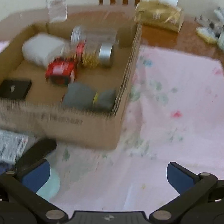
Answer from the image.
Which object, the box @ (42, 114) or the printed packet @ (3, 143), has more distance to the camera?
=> Looks like the printed packet.
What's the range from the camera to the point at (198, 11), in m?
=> Estimated at 1.052 metres.
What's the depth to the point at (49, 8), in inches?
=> The camera is 18.7 inches from the point at (49, 8).
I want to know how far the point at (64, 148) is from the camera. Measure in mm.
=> 244 millimetres or so.
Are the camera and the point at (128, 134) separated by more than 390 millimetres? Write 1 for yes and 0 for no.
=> 0
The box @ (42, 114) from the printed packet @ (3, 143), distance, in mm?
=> I'd say 105 millimetres.
